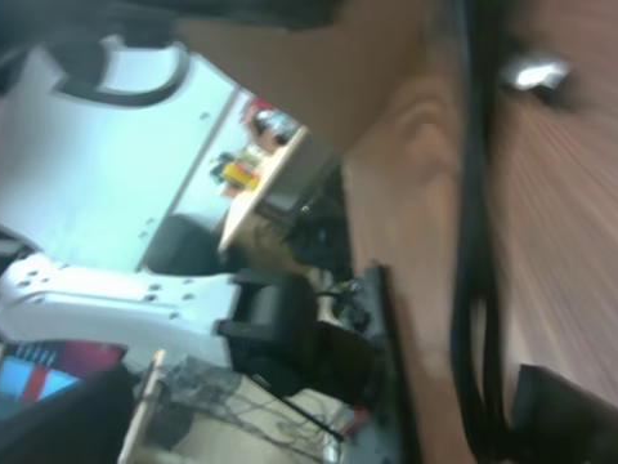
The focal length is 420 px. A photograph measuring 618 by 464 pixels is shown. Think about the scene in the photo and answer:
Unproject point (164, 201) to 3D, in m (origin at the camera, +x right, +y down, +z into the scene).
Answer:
(-0.887, -0.187, 2.617)

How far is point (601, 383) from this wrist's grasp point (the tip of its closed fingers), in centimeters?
22.0

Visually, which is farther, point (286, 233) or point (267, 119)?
point (286, 233)

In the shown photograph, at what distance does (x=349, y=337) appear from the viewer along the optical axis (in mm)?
387

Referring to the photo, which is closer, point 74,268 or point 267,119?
point 74,268

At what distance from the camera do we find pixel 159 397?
1467mm

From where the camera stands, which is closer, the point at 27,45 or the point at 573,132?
the point at 27,45

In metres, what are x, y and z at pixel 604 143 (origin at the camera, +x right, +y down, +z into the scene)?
(0.225, -0.067, 0.304)

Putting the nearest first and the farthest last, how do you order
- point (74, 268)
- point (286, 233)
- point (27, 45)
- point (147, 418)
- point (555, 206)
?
point (27, 45), point (555, 206), point (74, 268), point (147, 418), point (286, 233)

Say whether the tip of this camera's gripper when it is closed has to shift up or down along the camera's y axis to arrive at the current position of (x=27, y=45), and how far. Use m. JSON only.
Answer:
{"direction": "up", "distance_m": 0.118}

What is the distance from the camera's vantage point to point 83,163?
2.532m

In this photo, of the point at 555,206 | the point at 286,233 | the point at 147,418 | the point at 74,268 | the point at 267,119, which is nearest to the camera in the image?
the point at 555,206

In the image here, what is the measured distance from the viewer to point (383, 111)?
764 mm

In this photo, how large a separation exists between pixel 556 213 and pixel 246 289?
0.836 feet

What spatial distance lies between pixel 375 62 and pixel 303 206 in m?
1.692

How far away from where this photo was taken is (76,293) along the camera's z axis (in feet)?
1.096

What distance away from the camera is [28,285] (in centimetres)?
34.0

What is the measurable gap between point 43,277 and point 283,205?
208.7 centimetres

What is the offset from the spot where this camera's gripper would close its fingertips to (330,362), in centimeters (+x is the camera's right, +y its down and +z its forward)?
(1.4, 7.7, 26.1)

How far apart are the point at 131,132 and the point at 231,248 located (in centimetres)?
89.5

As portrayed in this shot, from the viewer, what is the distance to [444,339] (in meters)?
0.361

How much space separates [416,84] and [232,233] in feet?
5.356

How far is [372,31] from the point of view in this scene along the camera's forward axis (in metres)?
0.707

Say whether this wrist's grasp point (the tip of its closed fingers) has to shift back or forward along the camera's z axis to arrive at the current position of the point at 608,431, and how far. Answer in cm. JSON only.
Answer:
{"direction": "back", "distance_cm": 3.2}

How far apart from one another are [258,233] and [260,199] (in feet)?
1.750

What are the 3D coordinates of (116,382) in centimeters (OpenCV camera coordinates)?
(-3.9, 3.1, 8.7)

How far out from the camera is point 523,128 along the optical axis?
395 mm
